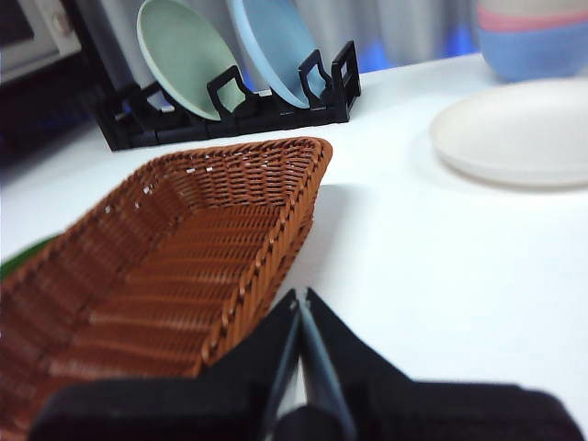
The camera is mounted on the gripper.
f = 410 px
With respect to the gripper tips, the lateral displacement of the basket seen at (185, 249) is 4.3 in to the left.
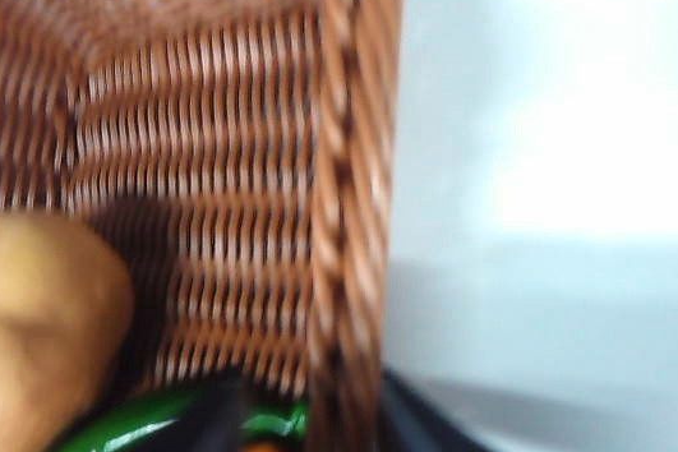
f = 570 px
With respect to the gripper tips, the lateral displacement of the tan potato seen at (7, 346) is 3.5 in to the left.
